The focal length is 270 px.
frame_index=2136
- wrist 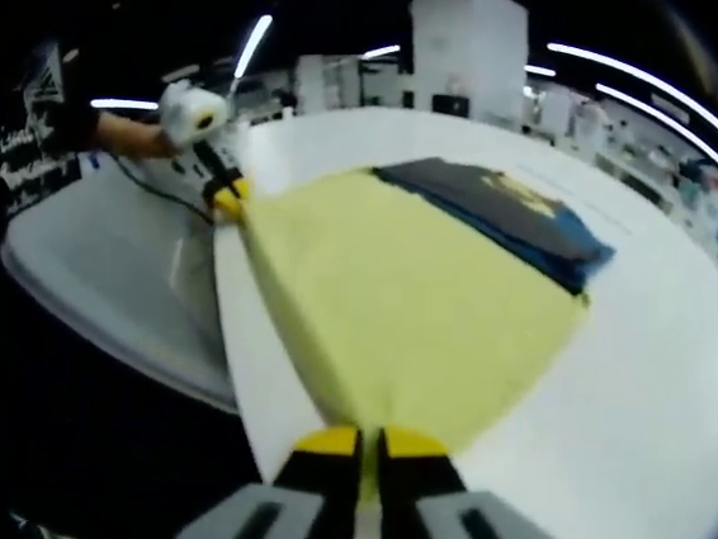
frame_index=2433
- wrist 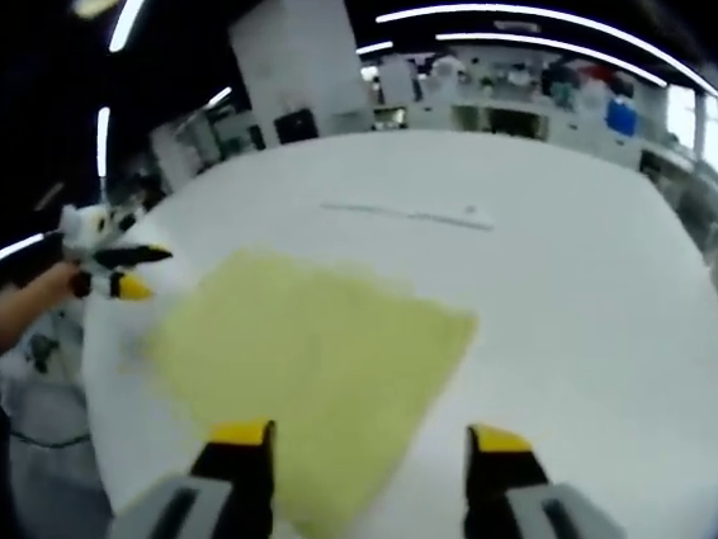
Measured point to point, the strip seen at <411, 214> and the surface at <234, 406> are 13.0 in apart.
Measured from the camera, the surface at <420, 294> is 10.0 in away.
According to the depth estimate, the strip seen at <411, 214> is 15.0 in from the camera.
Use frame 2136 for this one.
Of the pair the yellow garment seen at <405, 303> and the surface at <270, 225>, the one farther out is the surface at <270, 225>.
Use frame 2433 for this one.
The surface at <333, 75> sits 93.3 in from the camera.
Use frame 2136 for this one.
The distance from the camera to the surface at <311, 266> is 8.3 in.
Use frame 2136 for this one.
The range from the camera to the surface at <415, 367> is 5.1 in.
